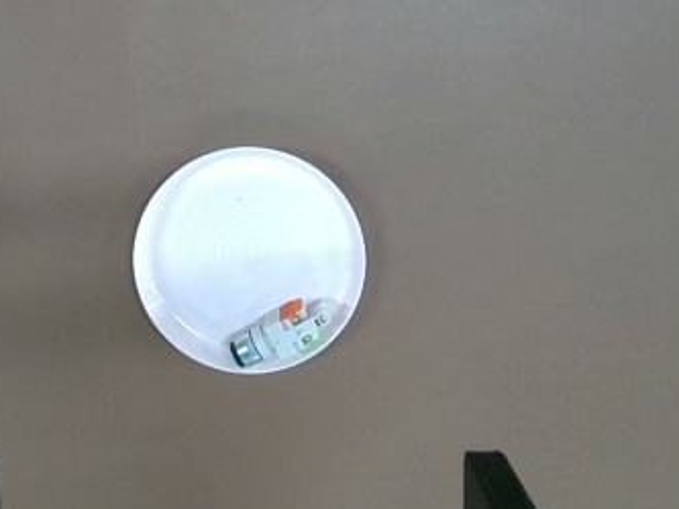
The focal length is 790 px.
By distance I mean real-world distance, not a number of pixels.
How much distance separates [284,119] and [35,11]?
0.213 metres

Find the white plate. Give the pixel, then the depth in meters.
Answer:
[249, 241], 0.633 meters

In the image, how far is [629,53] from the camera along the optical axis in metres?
0.617

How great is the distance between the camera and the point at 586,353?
67.2 centimetres

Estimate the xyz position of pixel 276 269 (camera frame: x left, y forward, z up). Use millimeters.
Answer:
(52, 639, -11)

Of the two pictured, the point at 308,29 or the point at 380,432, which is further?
the point at 380,432

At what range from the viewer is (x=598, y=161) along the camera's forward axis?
63.5 centimetres

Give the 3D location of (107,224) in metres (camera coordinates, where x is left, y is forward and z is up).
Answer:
(0.189, 0.629, 0.024)

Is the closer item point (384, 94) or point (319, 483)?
point (384, 94)

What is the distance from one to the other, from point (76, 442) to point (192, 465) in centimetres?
10.0

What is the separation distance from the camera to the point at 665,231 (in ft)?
2.136

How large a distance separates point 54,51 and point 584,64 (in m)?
0.415

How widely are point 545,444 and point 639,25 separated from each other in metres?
0.350

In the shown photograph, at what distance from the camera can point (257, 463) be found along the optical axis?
0.682m

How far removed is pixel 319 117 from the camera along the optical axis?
0.617 m

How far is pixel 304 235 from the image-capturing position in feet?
2.081

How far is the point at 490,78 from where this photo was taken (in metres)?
0.616

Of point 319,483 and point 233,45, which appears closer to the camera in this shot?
point 233,45
